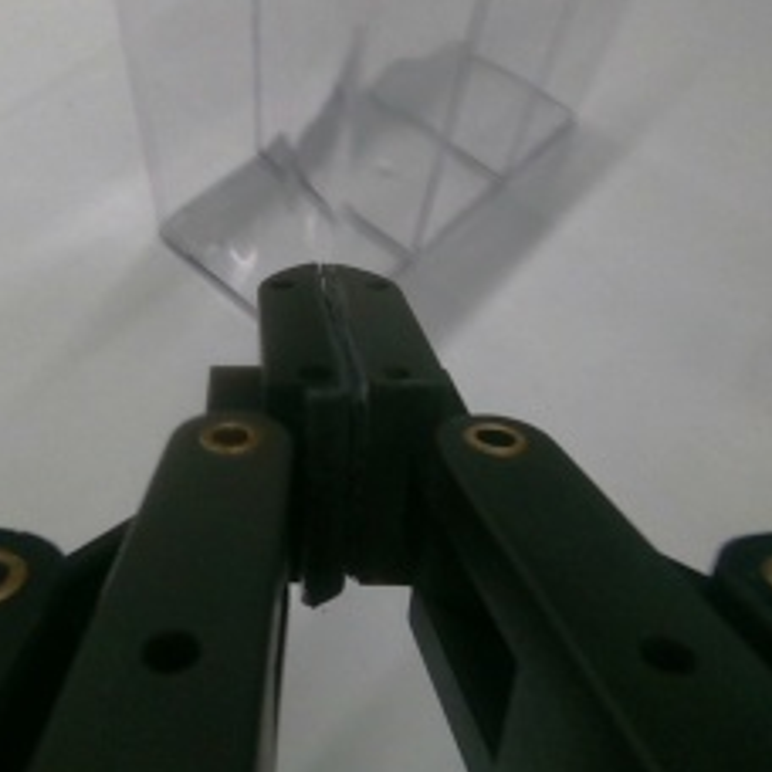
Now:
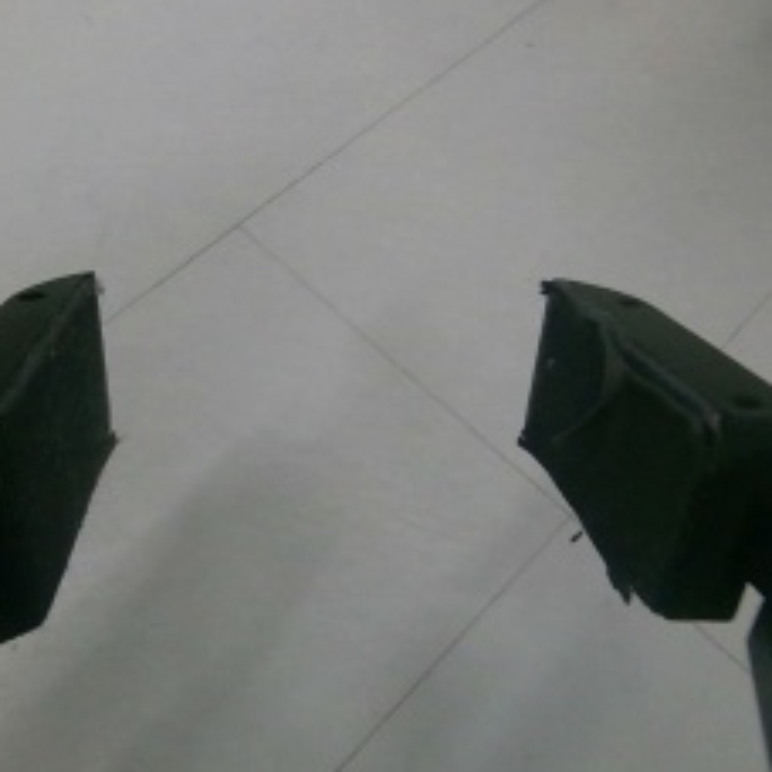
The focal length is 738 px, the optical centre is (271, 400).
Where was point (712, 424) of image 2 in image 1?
on the gripper
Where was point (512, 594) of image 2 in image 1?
out of view
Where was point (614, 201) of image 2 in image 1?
out of view
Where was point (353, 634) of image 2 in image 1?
out of view
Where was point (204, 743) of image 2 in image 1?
out of view
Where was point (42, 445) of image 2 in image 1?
on the gripper
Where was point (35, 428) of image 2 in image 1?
on the gripper
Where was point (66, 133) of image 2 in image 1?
out of view
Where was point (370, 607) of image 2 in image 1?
out of view
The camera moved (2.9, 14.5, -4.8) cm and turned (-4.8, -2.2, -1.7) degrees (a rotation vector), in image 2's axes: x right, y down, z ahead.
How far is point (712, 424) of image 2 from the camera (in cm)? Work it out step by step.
In image 1: it moves with the camera, so can't triangulate
Depth by eye: about 6.3 cm
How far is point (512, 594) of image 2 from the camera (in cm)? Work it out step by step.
In image 1: out of view, so can't triangulate
Depth by eye: about 13.0 cm
